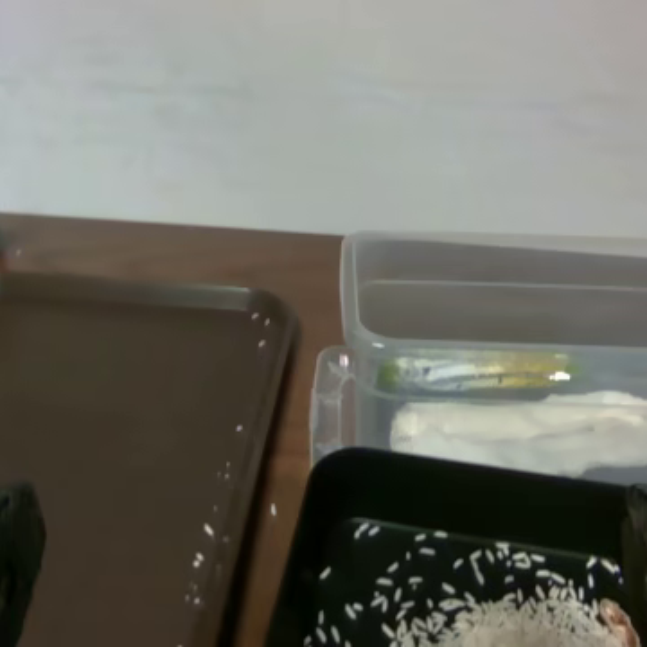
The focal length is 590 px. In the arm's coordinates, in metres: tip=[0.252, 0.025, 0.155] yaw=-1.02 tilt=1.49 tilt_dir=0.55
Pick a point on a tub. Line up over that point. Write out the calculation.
Tub: at (597, 286)
Going straight down, the gripper lands: below the picture
Gap right in the picture ≈ 0.178 m
Gap up in the picture ≈ 0.274 m
Picture right, in the arm's axes = (cos(yaw), sin(yaw)) = (cos(-1.02), sin(-1.02)) = (0.523, -0.852)
Picture up, in the arm's axes = (-sin(yaw), cos(yaw)) = (0.852, 0.523)
Move = gap right * picture right + gap up * picture up = 0.178 * (0.523, -0.852) + 0.274 * (0.852, 0.523) = (0.327, -0.008) m
New position = tip + move = (0.252, 0.025) + (0.327, -0.008) = (0.579, 0.017) m
Distance to move = sqrt(0.327^2 + (-0.008)^2) = 0.327 m
Lined up already (within 0.02 m)? 0.327 >= 0.02, so no
